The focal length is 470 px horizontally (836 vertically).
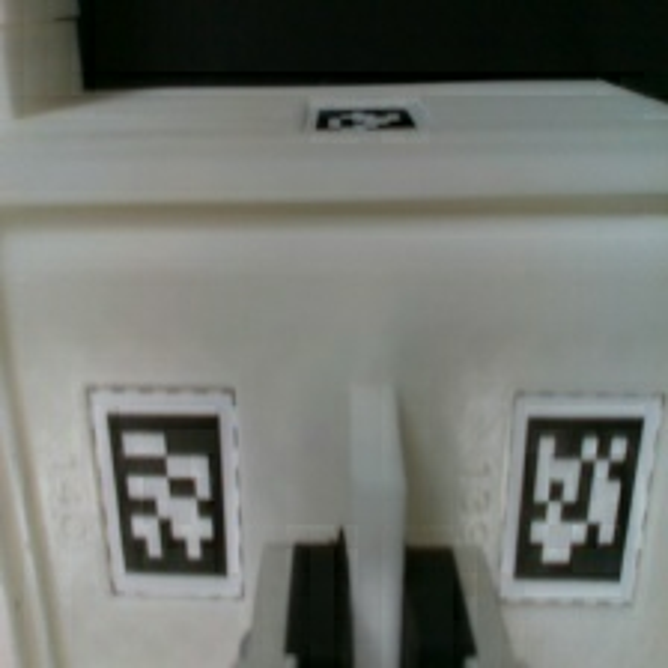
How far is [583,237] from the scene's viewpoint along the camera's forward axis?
7.4 cm

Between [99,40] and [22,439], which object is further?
[99,40]

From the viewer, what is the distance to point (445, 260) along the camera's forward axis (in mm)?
67

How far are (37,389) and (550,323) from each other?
0.263 ft

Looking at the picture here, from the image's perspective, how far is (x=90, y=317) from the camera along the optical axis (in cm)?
7.1

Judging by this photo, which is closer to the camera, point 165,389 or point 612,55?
point 165,389

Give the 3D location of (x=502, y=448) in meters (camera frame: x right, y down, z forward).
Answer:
(0.025, 0.011, 0.073)

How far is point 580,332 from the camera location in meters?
0.08

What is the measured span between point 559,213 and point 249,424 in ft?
0.17

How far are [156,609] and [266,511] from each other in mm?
23

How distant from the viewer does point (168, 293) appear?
2.74 inches

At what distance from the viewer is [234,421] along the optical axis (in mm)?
74

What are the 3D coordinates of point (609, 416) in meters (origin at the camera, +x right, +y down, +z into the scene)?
(0.046, 0.008, 0.080)

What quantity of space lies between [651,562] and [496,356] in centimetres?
4.3

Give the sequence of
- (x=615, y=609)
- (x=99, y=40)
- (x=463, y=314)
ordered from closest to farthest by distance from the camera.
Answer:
(x=463, y=314) < (x=615, y=609) < (x=99, y=40)

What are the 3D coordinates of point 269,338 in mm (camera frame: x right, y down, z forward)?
(-10, 1, 71)

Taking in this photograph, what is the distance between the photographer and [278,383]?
0.238ft

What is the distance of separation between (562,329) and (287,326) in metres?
0.04

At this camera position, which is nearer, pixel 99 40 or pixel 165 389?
pixel 165 389

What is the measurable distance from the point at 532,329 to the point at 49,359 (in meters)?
0.07

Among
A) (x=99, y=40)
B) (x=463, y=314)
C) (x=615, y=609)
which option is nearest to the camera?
(x=463, y=314)

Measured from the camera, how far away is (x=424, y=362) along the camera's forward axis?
0.232 feet

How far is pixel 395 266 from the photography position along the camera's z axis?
68mm
